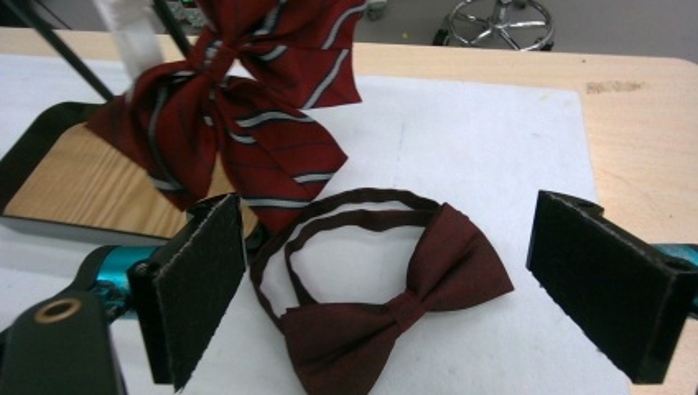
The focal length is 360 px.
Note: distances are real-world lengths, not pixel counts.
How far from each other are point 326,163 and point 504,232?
0.113 meters

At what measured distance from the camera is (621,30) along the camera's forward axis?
1265 mm

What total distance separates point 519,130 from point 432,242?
122mm

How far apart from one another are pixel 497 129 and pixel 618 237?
19.8 cm

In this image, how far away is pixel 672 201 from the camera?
0.771 ft

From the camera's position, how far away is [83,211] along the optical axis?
239mm

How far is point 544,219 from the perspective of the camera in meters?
0.094

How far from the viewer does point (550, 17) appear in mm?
1136

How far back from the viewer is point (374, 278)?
0.672ft

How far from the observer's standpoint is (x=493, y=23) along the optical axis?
1.111 metres

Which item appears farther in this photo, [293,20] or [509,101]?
[509,101]

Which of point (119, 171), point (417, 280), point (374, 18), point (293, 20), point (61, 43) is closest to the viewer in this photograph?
point (293, 20)

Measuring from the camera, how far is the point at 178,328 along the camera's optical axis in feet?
0.222

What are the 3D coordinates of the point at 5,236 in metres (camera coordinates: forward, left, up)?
(0.246, 0.238, -0.027)

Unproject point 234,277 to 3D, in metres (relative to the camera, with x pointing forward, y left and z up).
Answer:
(0.092, 0.029, -0.021)

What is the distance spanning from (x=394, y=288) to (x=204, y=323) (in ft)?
0.452

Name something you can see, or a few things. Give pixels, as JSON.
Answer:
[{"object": "dark bow tie", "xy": [395, 303]}]

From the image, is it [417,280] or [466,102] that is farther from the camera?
[466,102]
